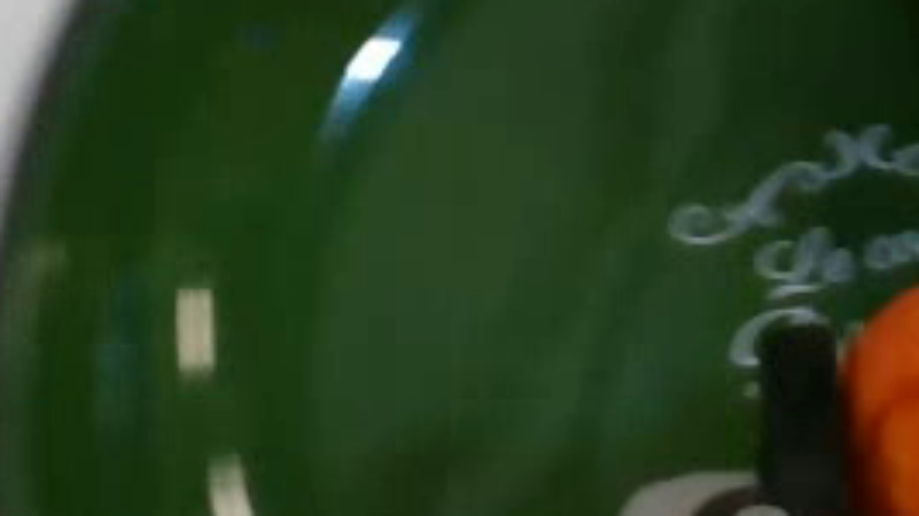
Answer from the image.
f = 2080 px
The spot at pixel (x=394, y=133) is 0.0 inches above the table.
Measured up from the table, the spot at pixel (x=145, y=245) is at 0.7 inches.
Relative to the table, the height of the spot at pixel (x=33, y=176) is 1.2 inches.
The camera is 11.3 inches above the table.
